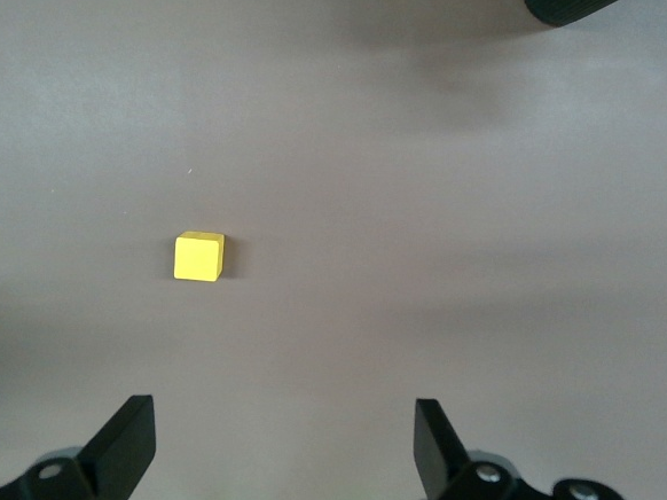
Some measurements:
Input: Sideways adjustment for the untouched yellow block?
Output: left by 4.9 in
